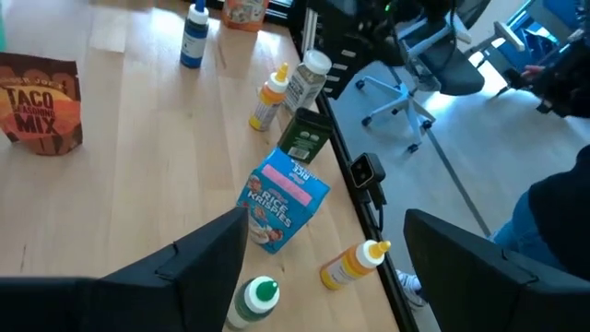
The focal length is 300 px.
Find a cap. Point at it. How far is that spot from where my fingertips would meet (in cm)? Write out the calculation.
Where the fingertips would meet: at (325, 221), depth ≈ 11.0 cm
Cap: at (316, 60), depth ≈ 46.5 cm
Ahead = object depth - fingertip depth = 46.5 - 11.0 = 35.5 cm
Right of the fingertips ≈ 1.9 cm
Down from the fingertips ≈ -18.8 cm
Distance = √(ahead² + right² + down²) = √(35.5² + 1.9² + (-18.8)²) = 40.2 cm
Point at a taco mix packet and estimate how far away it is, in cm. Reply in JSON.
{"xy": [40, 84], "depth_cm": 27.0}
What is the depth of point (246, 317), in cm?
25.8
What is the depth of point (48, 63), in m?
0.258
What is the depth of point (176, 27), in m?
0.539
